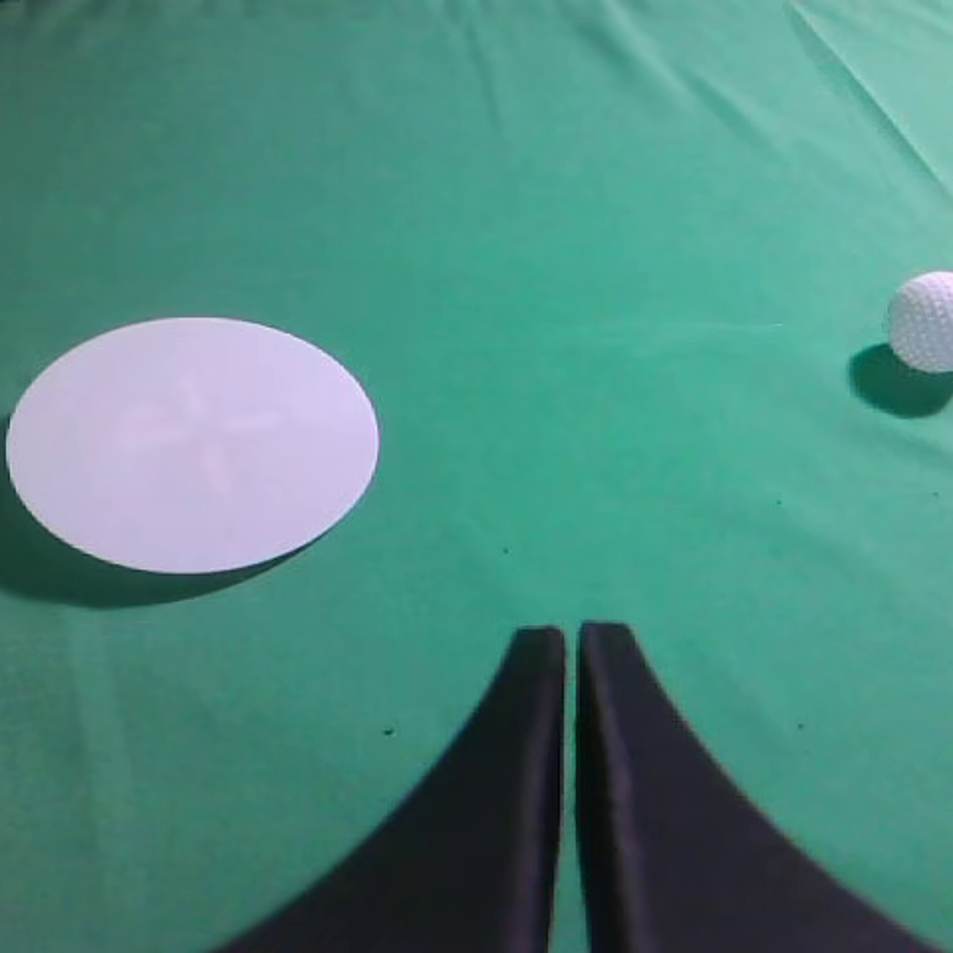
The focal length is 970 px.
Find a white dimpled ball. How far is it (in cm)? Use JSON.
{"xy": [942, 312], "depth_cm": 37.7}
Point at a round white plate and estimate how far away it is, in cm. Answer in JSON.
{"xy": [183, 445], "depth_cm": 33.4}
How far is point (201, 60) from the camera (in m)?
0.557
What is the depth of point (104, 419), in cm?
33.5
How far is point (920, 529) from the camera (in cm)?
34.3
